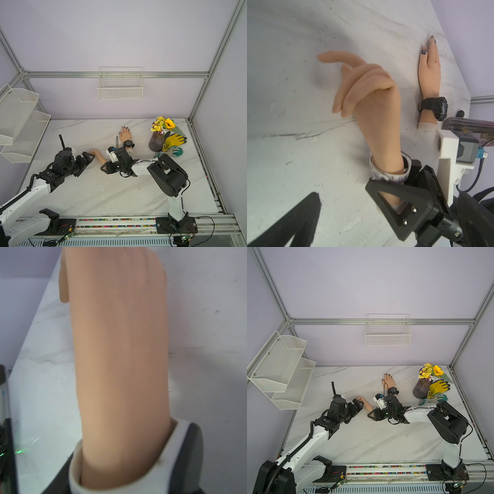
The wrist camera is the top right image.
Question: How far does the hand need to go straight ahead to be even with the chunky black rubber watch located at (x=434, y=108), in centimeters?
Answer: about 24.2 centimetres

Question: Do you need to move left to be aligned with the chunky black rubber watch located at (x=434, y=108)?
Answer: no

